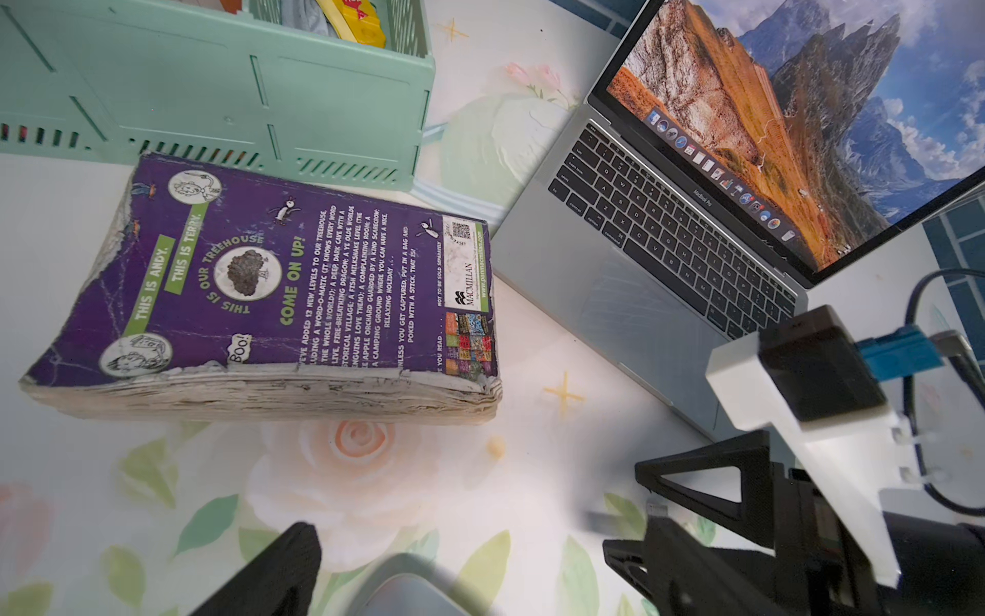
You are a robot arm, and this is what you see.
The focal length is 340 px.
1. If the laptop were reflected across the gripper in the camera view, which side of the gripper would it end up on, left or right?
left
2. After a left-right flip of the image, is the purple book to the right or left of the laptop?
right
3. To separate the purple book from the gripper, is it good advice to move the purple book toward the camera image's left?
yes
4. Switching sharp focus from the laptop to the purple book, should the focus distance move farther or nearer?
nearer
